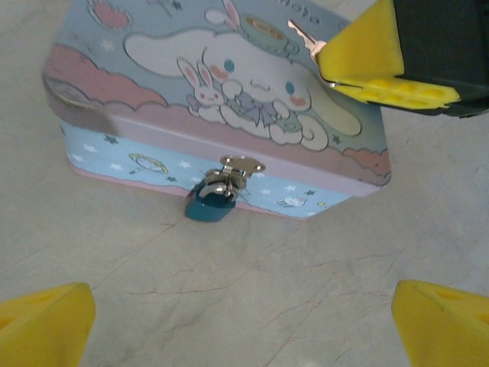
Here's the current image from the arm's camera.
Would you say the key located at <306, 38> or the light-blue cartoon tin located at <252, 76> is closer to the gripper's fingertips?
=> light-blue cartoon tin
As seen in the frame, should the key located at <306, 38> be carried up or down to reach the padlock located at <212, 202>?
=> down
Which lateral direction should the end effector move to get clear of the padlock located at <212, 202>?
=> right
